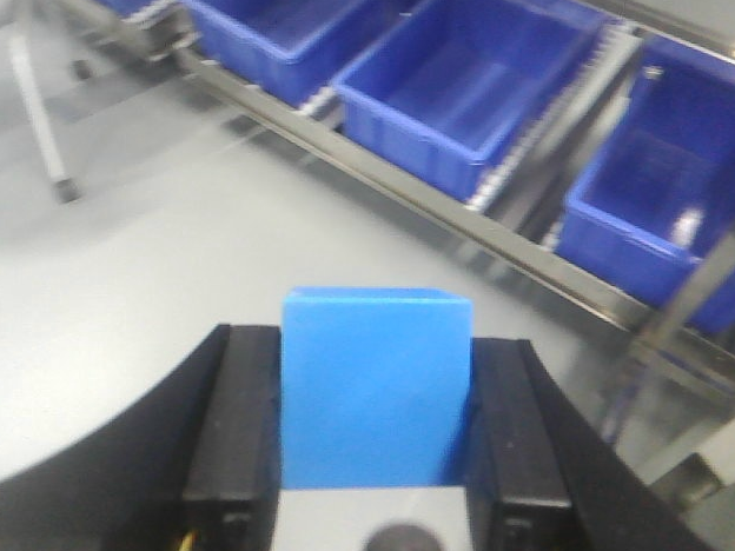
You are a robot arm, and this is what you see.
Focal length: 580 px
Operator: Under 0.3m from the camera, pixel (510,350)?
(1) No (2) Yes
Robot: 2
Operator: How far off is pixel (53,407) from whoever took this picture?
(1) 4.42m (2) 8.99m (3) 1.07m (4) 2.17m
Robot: 3
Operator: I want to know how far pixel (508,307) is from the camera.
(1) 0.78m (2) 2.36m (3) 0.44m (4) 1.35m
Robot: 4
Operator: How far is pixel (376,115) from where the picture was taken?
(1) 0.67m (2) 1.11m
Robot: 2
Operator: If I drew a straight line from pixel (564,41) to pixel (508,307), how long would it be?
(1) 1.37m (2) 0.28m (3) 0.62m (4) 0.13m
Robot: 3
